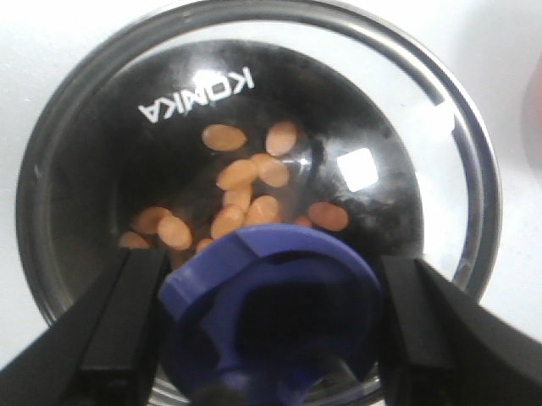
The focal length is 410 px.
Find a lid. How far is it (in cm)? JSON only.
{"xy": [301, 101], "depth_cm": 25.1}
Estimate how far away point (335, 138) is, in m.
0.256
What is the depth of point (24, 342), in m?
0.261
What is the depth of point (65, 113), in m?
0.163
